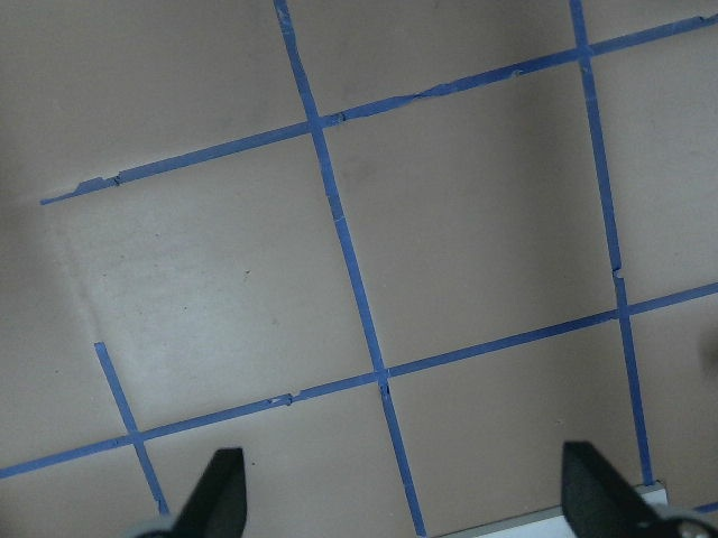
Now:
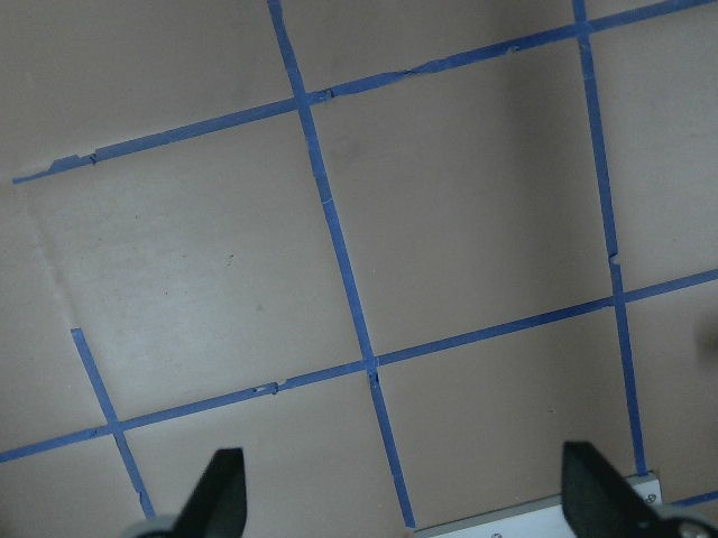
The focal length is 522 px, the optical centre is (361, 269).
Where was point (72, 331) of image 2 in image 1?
[95, 344]
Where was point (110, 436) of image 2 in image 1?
[131, 446]
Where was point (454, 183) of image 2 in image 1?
[462, 201]
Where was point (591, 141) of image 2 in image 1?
[594, 160]
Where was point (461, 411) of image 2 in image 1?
[470, 422]
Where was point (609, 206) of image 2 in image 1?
[612, 222]
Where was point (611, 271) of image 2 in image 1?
[616, 285]
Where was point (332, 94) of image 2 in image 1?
[344, 118]
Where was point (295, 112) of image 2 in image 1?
[309, 135]
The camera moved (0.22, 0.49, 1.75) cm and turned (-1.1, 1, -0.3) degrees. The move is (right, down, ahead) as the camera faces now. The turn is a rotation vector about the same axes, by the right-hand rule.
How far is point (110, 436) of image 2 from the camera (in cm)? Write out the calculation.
Same point in image 1: (131, 446)
Lens distortion: small
With the camera's turn undone = (131, 446) rotated by (1.1, -1, 0.3) degrees = (121, 435)
Parallax in x = 121 − 110 = 11 px
Pixels from centre = 121 − 361 = -240 px
Depth = (focal length × move right − pixels from centre × move ahead) ÷ parallax = (522 × 0.22 − (-240) × 1.75) ÷ 11 = (114.84 − (-420)) ÷ 11 = 534.84 ÷ 11 = 48.6 cm
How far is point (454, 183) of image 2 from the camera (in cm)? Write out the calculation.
Same point in image 1: (462, 201)
Lens distortion: small
With the camera's turn undone = (462, 201) rotated by (1.1, -1, 0.3) degrees = (453, 192)
Parallax in y = 192 − 183 = 9 px, too small to triangulate
Estimated depth ≈ 45.1 cm
